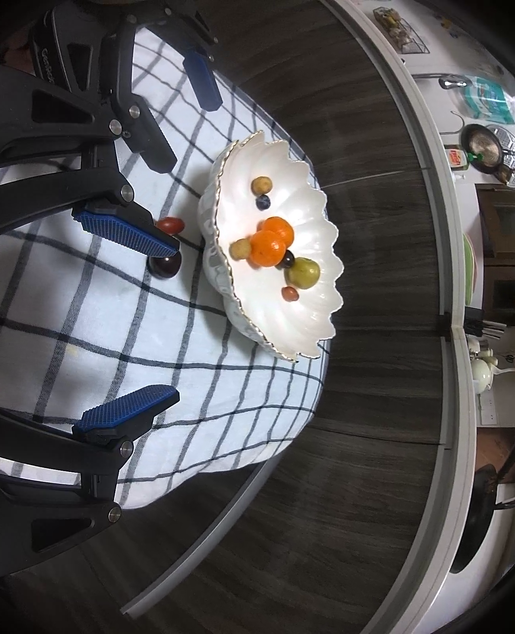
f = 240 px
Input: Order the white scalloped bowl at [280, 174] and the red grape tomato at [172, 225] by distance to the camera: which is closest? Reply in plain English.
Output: The red grape tomato, I think.
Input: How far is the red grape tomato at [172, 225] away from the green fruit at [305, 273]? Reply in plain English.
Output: About 0.200 m apart.
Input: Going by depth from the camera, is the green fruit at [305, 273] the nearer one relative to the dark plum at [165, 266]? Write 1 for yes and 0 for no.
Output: 0
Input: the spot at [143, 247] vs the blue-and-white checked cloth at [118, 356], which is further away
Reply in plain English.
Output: The blue-and-white checked cloth at [118, 356].
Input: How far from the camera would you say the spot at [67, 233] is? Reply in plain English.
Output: Roughly 0.139 m from the viewpoint.
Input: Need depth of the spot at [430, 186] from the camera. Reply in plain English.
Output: 0.380 m or so.
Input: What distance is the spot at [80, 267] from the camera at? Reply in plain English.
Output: Approximately 0.150 m.
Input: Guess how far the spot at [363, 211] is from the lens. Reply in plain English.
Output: About 0.525 m from the camera.
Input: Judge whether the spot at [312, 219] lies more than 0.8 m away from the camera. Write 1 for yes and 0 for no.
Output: 0
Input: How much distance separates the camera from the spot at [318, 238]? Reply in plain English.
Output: I'd say 0.377 m.
